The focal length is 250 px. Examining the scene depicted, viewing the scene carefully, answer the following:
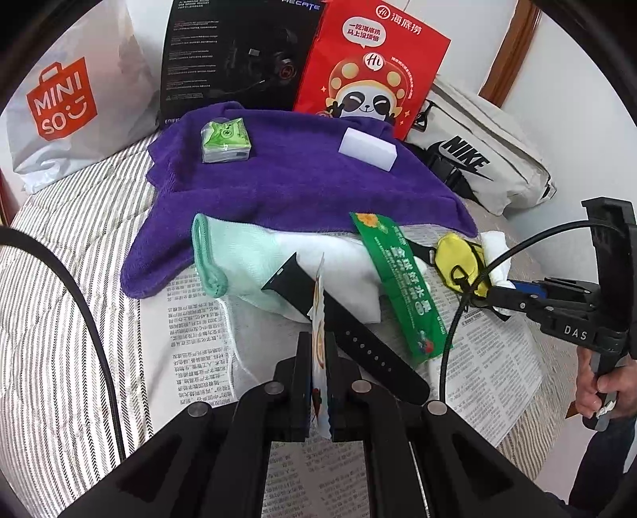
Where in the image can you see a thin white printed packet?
(319, 315)

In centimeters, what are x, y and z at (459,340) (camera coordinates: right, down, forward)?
(12.7, 5.5, 18.3)

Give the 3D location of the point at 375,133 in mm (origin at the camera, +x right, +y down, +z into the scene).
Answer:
(103, -245, 356)

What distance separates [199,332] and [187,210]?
8.3cm

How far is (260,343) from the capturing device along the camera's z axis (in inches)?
5.71

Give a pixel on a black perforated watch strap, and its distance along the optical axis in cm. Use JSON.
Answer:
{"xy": [350, 331], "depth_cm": 14.7}

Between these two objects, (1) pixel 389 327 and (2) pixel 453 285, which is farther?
(2) pixel 453 285

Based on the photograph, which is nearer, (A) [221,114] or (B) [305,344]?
(B) [305,344]

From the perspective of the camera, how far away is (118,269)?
142 millimetres

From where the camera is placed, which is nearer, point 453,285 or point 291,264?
point 291,264

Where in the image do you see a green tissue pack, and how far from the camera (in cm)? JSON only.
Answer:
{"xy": [225, 142], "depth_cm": 22.3}

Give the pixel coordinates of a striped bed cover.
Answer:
(41, 318)

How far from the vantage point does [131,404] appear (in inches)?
3.84

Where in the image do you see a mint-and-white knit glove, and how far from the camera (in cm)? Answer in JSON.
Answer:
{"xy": [247, 259], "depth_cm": 15.8}

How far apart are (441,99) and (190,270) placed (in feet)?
1.64

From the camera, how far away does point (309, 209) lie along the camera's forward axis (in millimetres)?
197

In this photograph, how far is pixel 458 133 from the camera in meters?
0.34

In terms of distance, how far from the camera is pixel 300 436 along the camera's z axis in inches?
2.43

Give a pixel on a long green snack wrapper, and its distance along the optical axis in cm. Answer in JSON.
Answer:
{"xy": [398, 279], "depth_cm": 17.0}

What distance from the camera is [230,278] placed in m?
0.14

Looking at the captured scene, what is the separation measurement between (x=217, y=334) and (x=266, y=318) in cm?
3.4

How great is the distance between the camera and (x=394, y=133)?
39.3 centimetres

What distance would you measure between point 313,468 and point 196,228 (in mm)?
164
